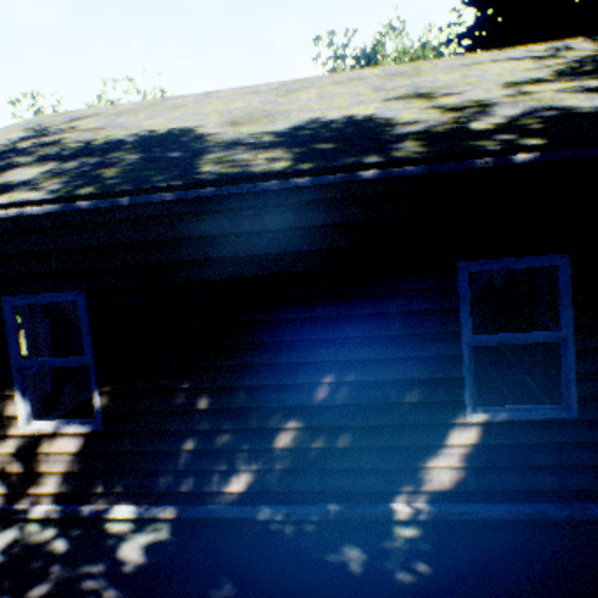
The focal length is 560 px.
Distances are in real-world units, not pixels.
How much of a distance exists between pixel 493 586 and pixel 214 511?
2.91 m

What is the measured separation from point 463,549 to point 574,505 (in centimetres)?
122

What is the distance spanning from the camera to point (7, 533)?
6.47 meters

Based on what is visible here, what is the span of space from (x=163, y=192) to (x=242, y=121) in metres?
2.64

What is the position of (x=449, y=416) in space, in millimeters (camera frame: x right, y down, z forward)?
(1523, 1181, 5700)

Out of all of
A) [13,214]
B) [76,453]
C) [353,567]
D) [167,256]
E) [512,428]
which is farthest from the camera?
[76,453]

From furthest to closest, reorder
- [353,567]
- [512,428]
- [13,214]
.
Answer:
[512,428] → [353,567] → [13,214]

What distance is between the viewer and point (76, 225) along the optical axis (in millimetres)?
6103

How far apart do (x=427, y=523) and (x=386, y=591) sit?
1.16m

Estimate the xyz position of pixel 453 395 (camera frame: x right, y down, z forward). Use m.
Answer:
(1.55, 0.96, 5.66)

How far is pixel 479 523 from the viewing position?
19.0ft

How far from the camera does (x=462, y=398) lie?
565 centimetres

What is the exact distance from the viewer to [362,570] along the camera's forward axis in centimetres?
519

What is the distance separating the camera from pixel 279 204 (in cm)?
568

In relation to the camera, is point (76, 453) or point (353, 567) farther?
point (76, 453)

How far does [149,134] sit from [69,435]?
12.4 feet

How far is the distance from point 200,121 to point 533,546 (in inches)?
243

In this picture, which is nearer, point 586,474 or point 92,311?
point 586,474

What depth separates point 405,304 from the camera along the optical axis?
5.61 meters

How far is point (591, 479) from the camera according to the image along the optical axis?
555 centimetres

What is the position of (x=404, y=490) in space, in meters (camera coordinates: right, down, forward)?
(1.09, 1.98, 5.90)

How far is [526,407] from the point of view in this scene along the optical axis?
559 centimetres
